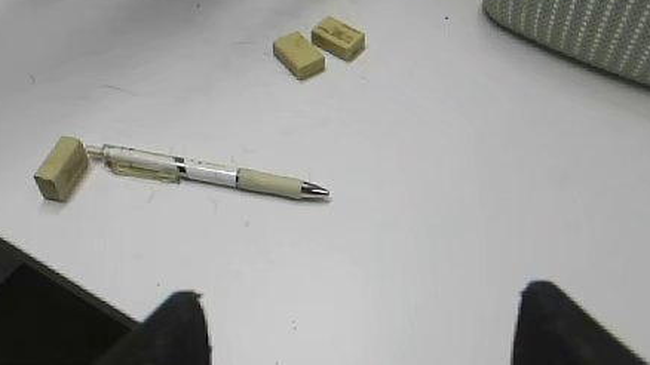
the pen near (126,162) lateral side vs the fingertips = left
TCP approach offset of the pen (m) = 0.301
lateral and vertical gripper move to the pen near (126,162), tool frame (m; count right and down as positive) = (-0.135, 0.091)
